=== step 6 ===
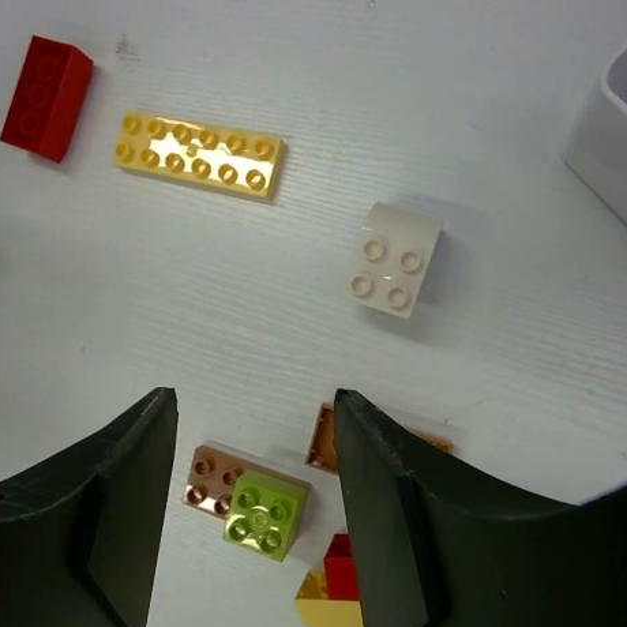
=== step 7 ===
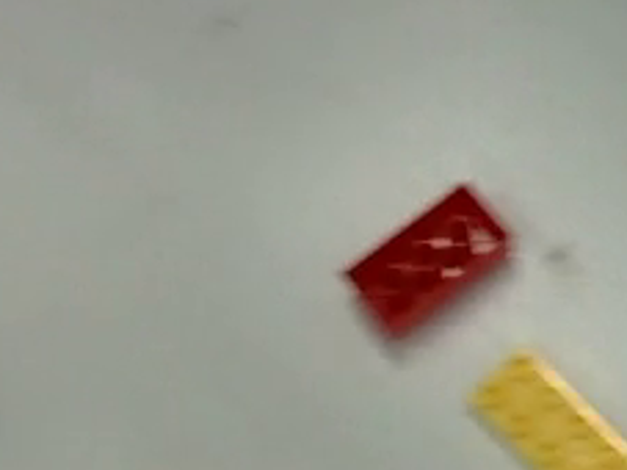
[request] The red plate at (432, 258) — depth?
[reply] around 17.3 in
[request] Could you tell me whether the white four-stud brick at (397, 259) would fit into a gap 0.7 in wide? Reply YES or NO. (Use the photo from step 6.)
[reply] NO
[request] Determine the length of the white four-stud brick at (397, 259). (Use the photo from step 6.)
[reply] around 1.8 in
